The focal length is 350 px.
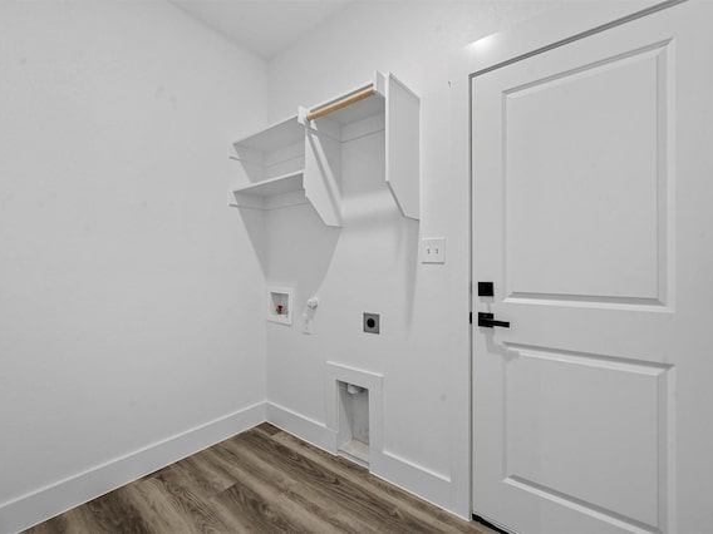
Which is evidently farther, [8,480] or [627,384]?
[8,480]

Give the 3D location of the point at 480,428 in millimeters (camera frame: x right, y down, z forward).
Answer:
(524, 682, 1447)

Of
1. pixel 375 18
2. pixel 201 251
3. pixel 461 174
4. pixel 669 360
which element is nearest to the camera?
pixel 669 360

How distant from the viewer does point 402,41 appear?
5.57 feet

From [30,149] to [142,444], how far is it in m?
1.52

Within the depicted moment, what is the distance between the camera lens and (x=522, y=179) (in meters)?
1.33

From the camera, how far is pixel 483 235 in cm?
143

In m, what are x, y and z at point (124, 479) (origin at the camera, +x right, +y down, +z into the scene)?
(-1.17, 1.08, 1.79)

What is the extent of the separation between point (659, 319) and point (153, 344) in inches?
89.1

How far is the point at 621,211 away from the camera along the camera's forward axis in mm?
1133

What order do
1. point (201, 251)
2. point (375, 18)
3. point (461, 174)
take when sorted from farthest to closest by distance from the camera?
point (201, 251) > point (375, 18) > point (461, 174)

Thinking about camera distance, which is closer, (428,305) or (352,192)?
(428,305)

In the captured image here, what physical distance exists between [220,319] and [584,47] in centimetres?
224

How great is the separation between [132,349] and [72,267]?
494mm

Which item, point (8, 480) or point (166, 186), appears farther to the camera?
point (166, 186)

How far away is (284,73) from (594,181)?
2009mm

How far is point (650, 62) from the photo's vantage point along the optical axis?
3.53ft

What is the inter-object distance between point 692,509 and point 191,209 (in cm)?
251

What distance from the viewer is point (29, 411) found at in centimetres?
155

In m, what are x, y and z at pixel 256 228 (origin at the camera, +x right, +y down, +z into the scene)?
(-0.69, -0.26, 2.42)

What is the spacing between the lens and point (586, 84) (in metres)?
1.18

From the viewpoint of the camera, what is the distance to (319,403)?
6.92ft

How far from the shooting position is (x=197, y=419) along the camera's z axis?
2108 millimetres
